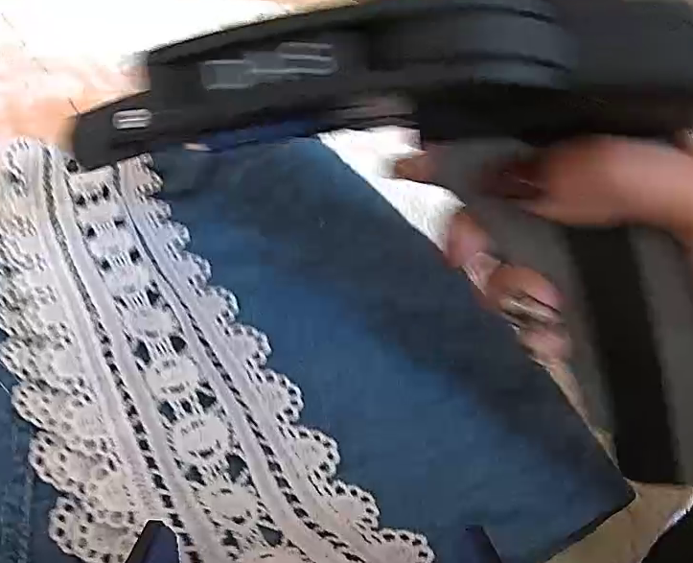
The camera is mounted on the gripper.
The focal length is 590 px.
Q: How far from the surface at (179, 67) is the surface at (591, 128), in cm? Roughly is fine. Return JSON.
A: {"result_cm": 9}
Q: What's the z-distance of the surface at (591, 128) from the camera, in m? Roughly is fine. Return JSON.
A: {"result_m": 0.12}
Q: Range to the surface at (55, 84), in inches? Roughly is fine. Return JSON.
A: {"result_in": 14}
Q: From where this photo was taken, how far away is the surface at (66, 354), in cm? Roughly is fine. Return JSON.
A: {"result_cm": 15}
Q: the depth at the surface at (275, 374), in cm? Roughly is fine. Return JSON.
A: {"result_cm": 17}
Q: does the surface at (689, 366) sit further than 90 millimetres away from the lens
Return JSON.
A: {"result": true}
